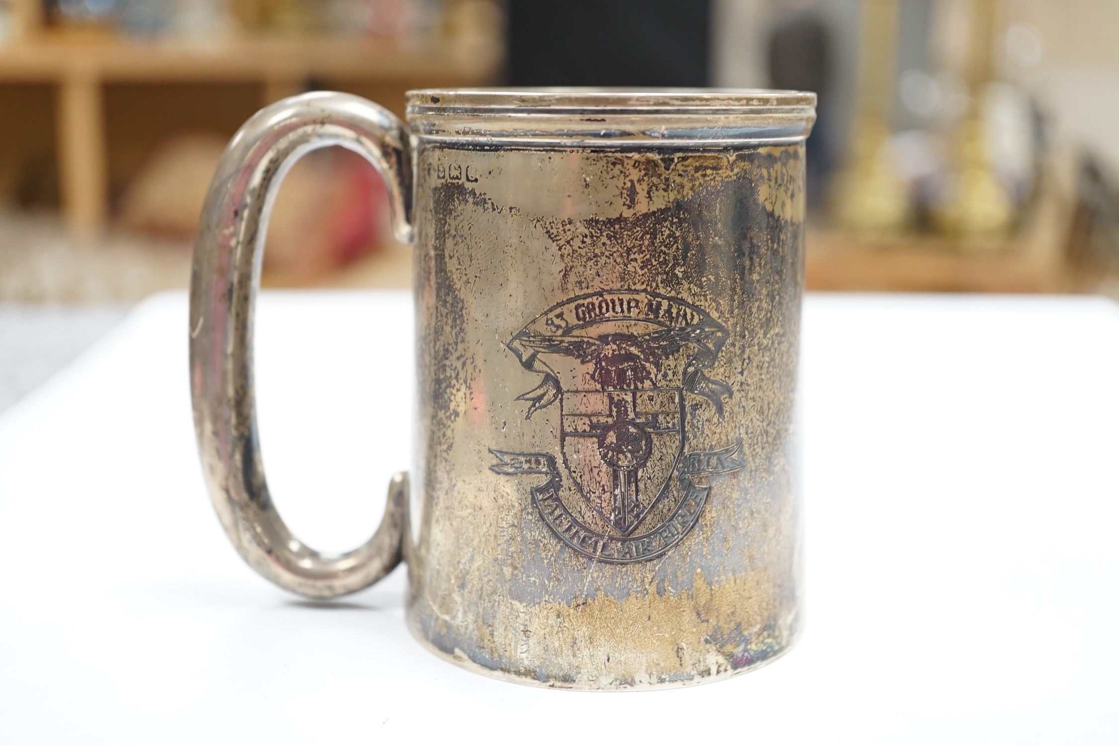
<question>If you measured the tankard rim with a tape, what would you get along its longest side? (in metres) No need to be exact.</question>
<answer>0.08 metres</answer>
<question>Along the viewing direction, how far away is the tankard rim? (in metres) No need to be exact.</question>
<answer>0.34 metres</answer>
<question>Estimate how far from the lens the cylindrical body of mug at (553, 372) is. (in metres) No need to be exact.</question>
<answer>0.35 metres</answer>
<question>Determine whether the tankard handle is narrower than 0.04 metres.</question>
<answer>No</answer>
<question>the depth at the base of tankard? (in metres) No need to be exact.</question>
<answer>0.36 metres</answer>
